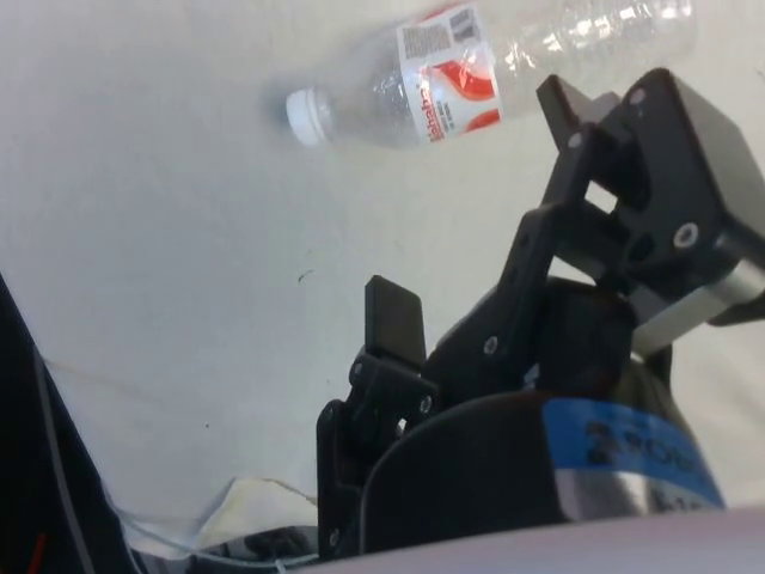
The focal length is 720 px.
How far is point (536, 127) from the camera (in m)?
0.484
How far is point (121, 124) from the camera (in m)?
0.474
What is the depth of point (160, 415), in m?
0.679
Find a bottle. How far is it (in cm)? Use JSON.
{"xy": [463, 68], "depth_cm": 38.7}
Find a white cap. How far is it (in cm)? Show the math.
Location: (301, 102)
Endpoints: (298, 91), (311, 146)
Span in pixels = √((311 − 298)² + (146 − 91)²) = 57 px
True span ≈ 3.2 cm
Distance from the camera = focal length × true span ÷ span in pixels = 720 × 3.2 ÷ 57 = 40.4 cm
